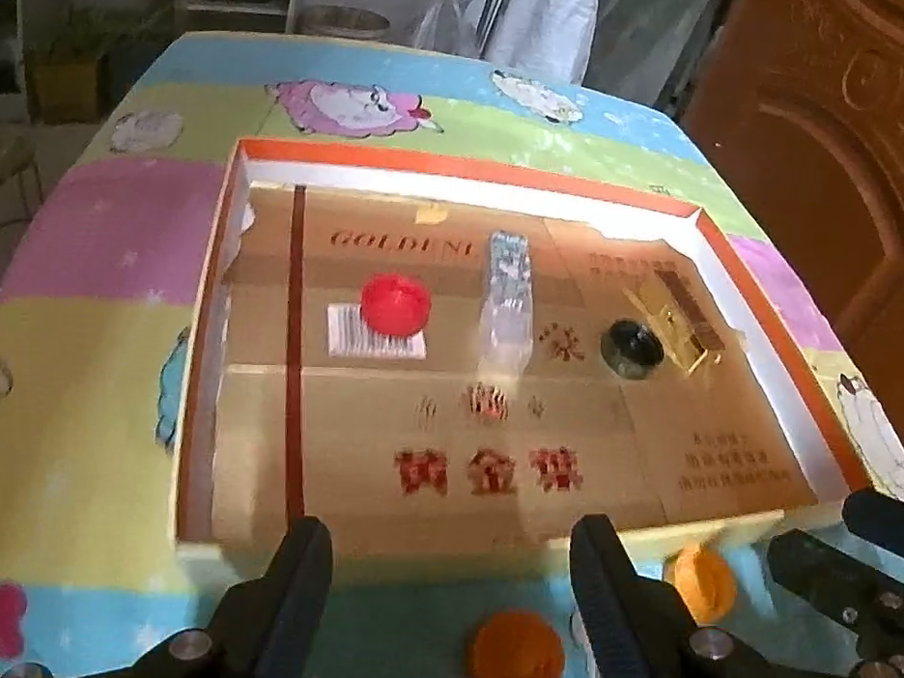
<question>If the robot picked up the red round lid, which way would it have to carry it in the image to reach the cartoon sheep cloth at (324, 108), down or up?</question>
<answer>up</answer>
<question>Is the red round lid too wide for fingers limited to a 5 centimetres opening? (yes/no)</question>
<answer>No</answer>
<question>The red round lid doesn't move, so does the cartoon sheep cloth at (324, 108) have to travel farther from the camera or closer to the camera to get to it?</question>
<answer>closer</answer>
